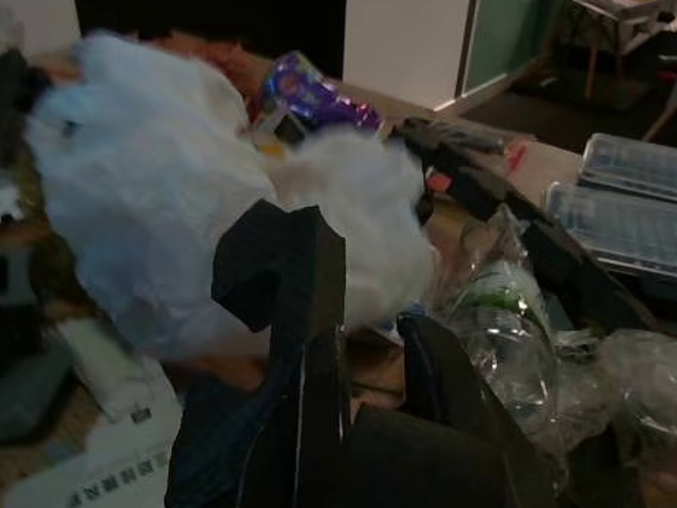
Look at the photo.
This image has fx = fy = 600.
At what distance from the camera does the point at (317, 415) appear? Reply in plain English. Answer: The point at (317, 415) is at a depth of 76 millimetres.
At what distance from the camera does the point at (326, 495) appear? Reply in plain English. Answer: The point at (326, 495) is at a depth of 64 millimetres.
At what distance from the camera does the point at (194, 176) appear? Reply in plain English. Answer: The point at (194, 176) is at a depth of 189 millimetres.
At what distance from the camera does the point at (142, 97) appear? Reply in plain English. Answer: The point at (142, 97) is at a depth of 198 millimetres.
